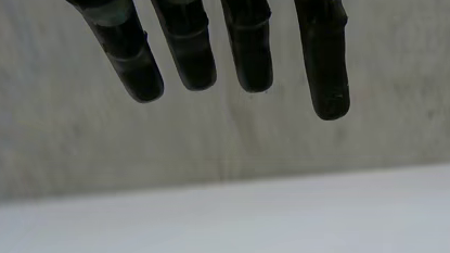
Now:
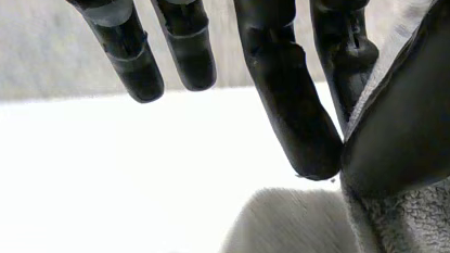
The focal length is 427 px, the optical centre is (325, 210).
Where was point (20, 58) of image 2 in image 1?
[39, 162]
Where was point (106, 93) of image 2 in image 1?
[115, 191]
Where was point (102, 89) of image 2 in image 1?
[111, 187]
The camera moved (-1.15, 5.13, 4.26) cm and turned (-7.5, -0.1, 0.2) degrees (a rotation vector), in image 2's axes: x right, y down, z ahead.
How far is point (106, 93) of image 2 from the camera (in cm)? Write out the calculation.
Same point in image 1: (115, 191)
Lens distortion: small
Without the rotation = (115, 191) rotated by (7.5, 0.1, -0.2) degrees = (113, 135)
Disparity in y = 135 − 93 = 42 px
Pixels from centre = 135 − 210 = -75 px
Depth = (focal length × move down − pixels from centre × move ahead) ÷ disparity = (427 × 5.13 − (-75) × 4.26) ÷ 42 = (2190.51 − (-319.5)) ÷ 42 = 2510.01 ÷ 42 = 59.8 cm
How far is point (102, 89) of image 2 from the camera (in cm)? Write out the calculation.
Same point in image 1: (111, 187)
Lens distortion: small
Without the rotation = (111, 187) rotated by (7.5, 0.1, -0.2) degrees = (108, 131)
Disparity in y = 131 − 89 = 42 px
Pixels from centre = 131 − 210 = -79 px
Depth = (focal length × move down − pixels from centre × move ahead) ÷ disparity = (427 × 5.13 − (-79) × 4.26) ÷ 42 = (2190.51 − (-336.54)) ÷ 42 = 2527.05 ÷ 42 = 60.2 cm
